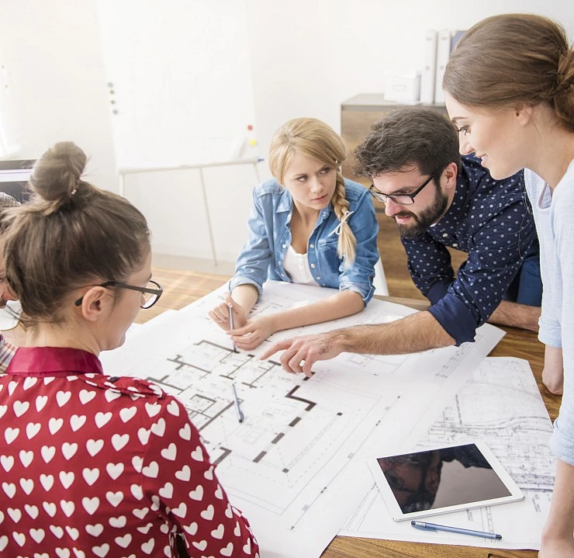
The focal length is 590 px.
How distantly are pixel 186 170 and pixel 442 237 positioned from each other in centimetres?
248

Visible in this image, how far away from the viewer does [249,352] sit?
54.1 inches

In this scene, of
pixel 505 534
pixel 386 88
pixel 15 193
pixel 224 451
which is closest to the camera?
pixel 505 534

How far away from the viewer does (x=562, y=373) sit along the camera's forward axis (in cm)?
115

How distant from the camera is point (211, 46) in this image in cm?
300

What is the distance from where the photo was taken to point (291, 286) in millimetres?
1732

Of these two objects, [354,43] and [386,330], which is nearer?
[386,330]

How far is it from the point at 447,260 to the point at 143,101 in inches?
83.4

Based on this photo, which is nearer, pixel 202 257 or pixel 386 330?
pixel 386 330

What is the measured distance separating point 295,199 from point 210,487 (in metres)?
1.12

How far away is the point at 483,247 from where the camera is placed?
4.63ft

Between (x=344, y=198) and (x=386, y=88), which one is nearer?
(x=344, y=198)

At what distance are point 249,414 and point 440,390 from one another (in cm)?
39

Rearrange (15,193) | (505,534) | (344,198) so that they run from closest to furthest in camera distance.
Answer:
(505,534) → (15,193) → (344,198)

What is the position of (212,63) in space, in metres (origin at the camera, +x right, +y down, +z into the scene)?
(-0.38, -1.11, 3.02)

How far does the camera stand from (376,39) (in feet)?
9.78

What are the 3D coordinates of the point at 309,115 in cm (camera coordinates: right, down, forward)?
(12, -92, 331)

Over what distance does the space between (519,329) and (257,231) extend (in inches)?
31.9

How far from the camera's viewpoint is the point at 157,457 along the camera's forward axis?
0.68 m

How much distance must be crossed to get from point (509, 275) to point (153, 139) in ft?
7.68

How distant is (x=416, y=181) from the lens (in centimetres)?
143

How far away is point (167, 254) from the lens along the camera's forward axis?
4145 mm

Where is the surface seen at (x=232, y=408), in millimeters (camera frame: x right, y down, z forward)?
(-107, 254, 1156)
